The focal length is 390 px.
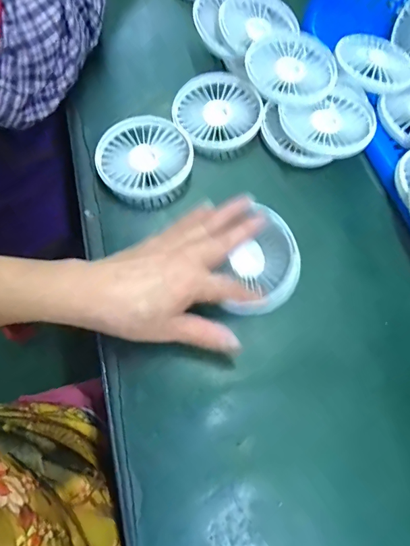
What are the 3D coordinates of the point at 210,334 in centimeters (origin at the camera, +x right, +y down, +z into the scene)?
(0.4, 4.6, 29.1)

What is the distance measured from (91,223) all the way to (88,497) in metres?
0.229

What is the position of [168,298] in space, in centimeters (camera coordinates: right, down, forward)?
(-2.6, 1.8, 27.5)

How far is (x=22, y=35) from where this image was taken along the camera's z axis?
31.0 centimetres

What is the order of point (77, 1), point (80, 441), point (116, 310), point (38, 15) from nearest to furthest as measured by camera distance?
1. point (116, 310)
2. point (38, 15)
3. point (77, 1)
4. point (80, 441)

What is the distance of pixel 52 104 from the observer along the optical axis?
1.223ft

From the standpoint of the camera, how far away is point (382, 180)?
1.218 ft

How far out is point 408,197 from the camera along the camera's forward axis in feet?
1.150

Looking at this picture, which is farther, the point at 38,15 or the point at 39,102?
the point at 39,102

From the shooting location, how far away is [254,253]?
0.339 metres

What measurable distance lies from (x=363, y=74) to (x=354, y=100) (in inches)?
1.39

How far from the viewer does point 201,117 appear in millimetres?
390

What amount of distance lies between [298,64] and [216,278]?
245mm

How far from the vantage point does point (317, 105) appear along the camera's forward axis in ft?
1.238

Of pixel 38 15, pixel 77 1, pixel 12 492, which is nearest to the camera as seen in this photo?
pixel 12 492

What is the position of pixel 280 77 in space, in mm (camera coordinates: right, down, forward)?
(74, -192, 384)

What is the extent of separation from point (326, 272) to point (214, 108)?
198 mm

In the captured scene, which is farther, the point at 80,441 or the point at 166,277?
the point at 80,441

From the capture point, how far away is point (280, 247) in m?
0.338

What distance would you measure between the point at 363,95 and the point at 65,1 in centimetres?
29.2

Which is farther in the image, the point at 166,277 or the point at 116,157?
the point at 116,157

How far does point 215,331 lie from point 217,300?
0.024m

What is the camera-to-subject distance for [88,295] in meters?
0.265
